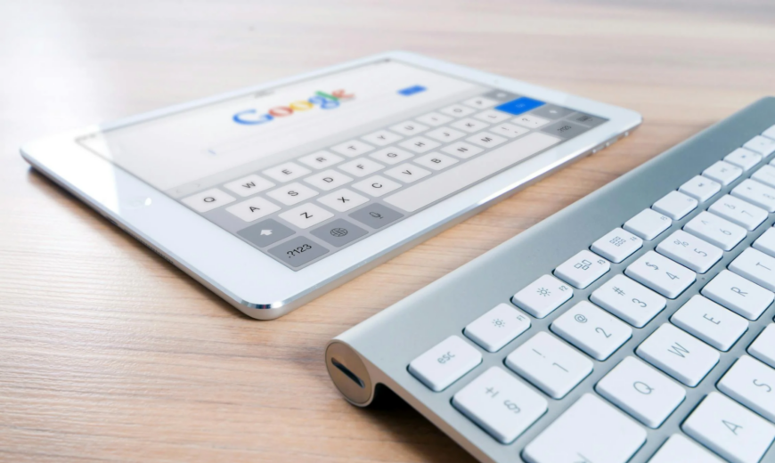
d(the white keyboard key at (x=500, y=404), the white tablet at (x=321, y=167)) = 126 mm.
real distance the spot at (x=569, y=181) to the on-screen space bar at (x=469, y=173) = 43 mm.
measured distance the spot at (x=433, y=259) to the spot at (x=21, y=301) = 122 mm.
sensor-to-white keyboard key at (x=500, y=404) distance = 171 mm.
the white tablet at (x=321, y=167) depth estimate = 269 mm.
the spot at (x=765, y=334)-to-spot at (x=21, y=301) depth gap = 30 mm.
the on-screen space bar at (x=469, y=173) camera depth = 264 mm.
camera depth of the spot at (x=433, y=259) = 237 mm.
